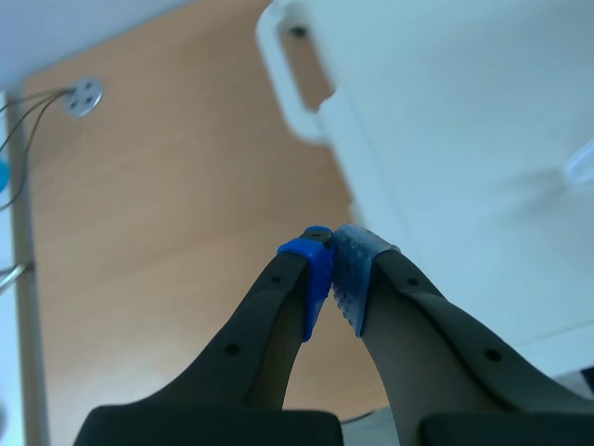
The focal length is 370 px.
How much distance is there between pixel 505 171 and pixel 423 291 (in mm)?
187

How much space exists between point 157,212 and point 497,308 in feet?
1.479

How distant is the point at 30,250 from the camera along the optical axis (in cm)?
55.4

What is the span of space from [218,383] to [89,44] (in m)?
0.771

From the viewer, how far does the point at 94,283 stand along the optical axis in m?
0.512

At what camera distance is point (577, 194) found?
226 mm

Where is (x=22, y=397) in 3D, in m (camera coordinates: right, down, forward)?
(-0.368, 0.222, 0.479)

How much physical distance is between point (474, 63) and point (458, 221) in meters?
0.121

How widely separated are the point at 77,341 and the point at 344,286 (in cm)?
51.0

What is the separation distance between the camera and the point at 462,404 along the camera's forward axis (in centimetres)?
6.3

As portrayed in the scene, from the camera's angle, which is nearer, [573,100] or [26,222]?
[573,100]

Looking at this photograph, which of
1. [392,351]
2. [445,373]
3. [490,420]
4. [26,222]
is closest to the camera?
[490,420]

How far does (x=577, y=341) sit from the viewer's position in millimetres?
205

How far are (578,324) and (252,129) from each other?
44.1 cm

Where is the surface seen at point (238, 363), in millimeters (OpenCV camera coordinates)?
(-11, 24, 65)

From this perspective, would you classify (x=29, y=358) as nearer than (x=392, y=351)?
No

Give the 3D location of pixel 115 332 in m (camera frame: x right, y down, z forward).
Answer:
(-0.247, 0.137, 0.486)

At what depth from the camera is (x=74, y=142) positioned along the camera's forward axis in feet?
1.929

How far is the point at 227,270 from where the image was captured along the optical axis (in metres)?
0.477

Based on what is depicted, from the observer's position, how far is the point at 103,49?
630 mm

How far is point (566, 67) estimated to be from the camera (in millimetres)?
247

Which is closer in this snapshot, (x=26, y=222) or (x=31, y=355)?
(x=31, y=355)

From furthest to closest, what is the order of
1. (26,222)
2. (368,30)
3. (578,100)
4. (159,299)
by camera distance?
(26,222)
(159,299)
(368,30)
(578,100)
